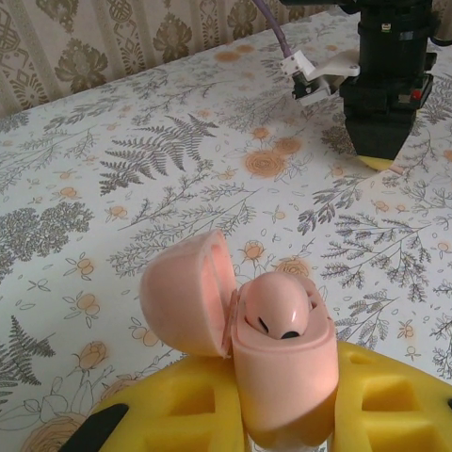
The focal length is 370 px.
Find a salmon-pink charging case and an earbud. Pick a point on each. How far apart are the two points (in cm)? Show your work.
Salmon-pink charging case: at (193, 306), depth ≈ 6.3 cm
Earbud: at (276, 300), depth ≈ 6.7 cm
Difference in the image plane ≈ 1.4 cm
Depth difference = 6.7 − 6.3 = 0.4 cm
Straight-line distance = √(difference in the image plane² + depth difference²) = √(1.4² + 0.4²) = 1.5 cm
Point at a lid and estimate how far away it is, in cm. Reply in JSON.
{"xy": [188, 282], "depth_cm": 6.4}
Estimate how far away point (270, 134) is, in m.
0.43
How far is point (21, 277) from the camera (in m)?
0.28
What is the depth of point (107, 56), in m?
0.49
